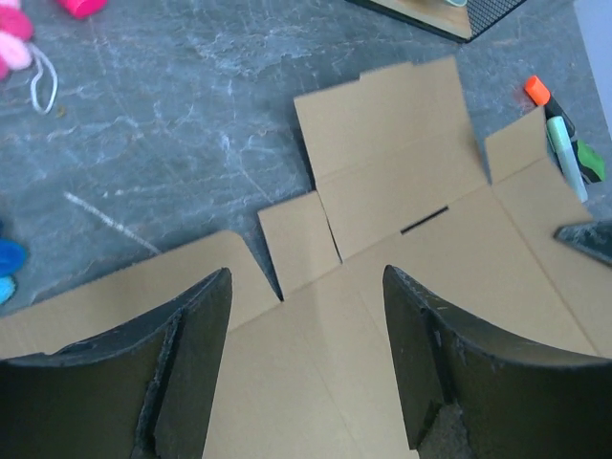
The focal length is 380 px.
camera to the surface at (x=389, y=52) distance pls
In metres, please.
0.362 m

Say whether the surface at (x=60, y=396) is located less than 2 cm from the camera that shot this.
no

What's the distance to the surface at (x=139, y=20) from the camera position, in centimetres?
24.0 cm

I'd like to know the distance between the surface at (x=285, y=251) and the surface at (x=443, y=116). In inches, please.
7.7 in

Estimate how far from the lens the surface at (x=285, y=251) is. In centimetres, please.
25.4 cm

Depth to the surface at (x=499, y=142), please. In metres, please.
0.345 m

